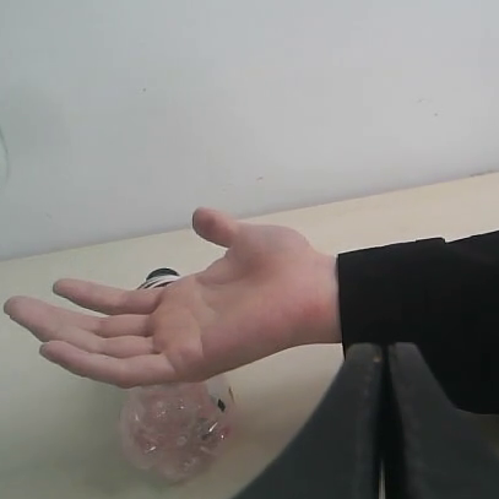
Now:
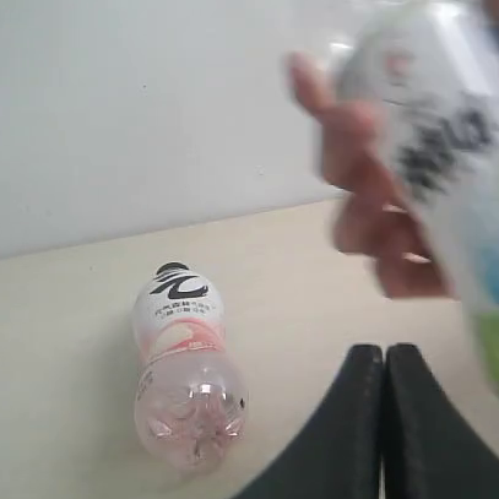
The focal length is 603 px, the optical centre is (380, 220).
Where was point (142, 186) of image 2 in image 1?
[129, 192]
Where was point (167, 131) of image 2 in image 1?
[154, 136]
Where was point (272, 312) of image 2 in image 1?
hidden
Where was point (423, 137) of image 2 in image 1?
moved
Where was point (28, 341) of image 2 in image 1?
[13, 348]
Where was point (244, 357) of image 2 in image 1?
hidden
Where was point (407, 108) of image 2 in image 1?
moved
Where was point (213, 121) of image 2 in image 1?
[201, 126]
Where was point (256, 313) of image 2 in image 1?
hidden
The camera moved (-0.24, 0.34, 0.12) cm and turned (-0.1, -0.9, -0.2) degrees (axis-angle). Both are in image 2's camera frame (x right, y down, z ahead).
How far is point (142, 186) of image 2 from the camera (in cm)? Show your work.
Match in image 1: (129, 192)
Lens distortion: small
With the camera's turn undone = (129, 192) rotated by (0.1, 0.9, 0.2) degrees = (140, 190)
Shift in y = 190 - 186 = 4 px, too small to triangulate
Estimated depth ≈ 67.8 cm
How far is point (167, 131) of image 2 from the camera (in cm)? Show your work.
Match in image 1: (154, 136)
Lens distortion: small
With the camera's turn undone = (154, 136) rotated by (0.1, 0.9, 0.2) degrees = (165, 135)
Shift in y = 135 - 131 = 4 px, too small to triangulate
Estimated depth ≈ 64.2 cm
